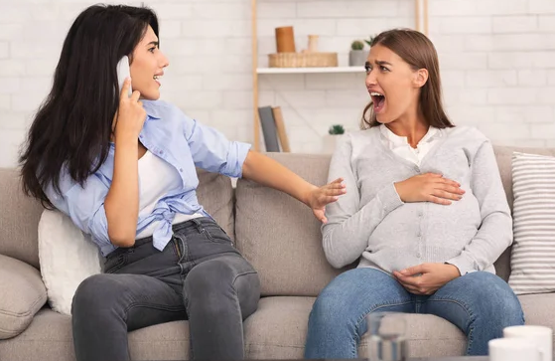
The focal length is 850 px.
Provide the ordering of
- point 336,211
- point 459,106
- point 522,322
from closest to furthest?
point 522,322 → point 336,211 → point 459,106

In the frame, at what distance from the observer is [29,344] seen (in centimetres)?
216

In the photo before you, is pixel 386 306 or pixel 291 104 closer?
pixel 386 306

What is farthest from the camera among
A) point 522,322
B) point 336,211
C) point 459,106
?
point 459,106

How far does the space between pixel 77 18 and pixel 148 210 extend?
573 mm

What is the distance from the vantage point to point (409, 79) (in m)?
2.53

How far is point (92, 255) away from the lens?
238 centimetres

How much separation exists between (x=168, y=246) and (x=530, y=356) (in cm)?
124

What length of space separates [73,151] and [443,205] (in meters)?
1.01

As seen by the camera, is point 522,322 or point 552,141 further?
point 552,141

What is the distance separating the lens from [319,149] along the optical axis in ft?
15.0

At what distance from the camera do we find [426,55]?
2534 millimetres

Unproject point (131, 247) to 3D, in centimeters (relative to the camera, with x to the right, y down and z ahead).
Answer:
(-39, 18, 228)

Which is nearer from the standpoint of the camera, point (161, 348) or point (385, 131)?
point (161, 348)

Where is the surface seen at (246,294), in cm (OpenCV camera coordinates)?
(-8, 29, 214)

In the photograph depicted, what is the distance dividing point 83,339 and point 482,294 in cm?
94

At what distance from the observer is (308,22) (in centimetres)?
450

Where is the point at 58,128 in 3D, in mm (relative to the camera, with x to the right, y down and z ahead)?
(-589, -139, 2296)

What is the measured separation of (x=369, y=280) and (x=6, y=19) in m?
3.07

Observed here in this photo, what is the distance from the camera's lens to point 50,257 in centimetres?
236

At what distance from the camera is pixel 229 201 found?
2.64 m

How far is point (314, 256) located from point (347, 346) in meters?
0.56

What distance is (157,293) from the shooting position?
83.3 inches
